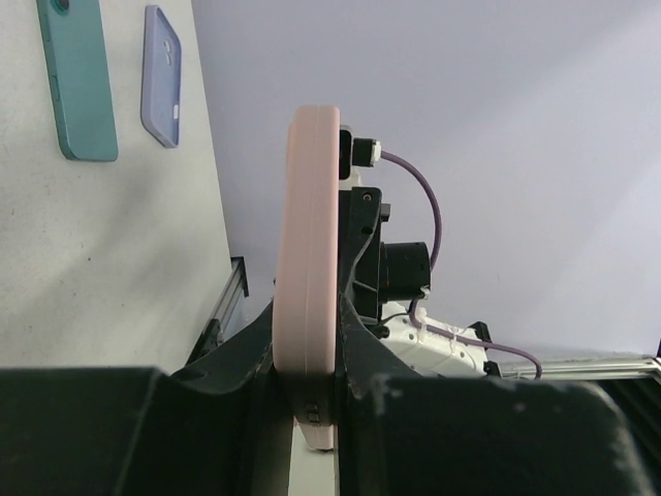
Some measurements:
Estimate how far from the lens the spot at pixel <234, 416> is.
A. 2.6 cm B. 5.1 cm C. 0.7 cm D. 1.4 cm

B.

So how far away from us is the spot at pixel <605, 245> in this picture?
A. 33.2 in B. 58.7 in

A.

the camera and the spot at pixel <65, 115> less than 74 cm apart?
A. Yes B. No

A.

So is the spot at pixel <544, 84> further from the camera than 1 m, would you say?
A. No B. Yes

A.

